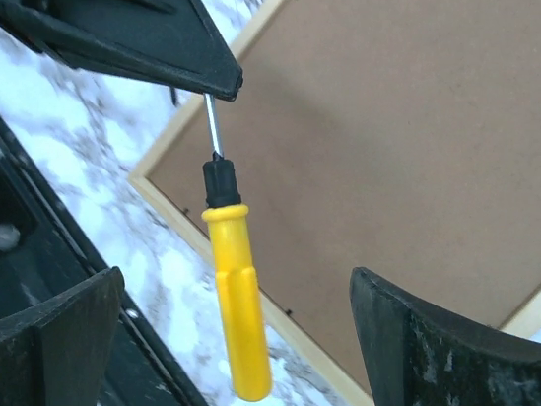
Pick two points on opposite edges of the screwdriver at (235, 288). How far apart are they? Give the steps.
True size ≈ 12.3 cm
Edge pixels: (209, 95), (251, 401)
Size in pixels = √((251 - 209)² + (401 - 95)²) = 309 px
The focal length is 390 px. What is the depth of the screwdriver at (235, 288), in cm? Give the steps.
Depth = focal length · true size / size in pixels = 390 · 12.3 / 309 = 15.5 cm
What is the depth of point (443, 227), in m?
0.290
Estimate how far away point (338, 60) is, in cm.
33.3
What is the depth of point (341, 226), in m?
0.315
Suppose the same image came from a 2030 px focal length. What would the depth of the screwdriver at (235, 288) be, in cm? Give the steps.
Depth = focal length · true size / size in pixels = 2030 · 12.3 / 309 = 80.8 cm
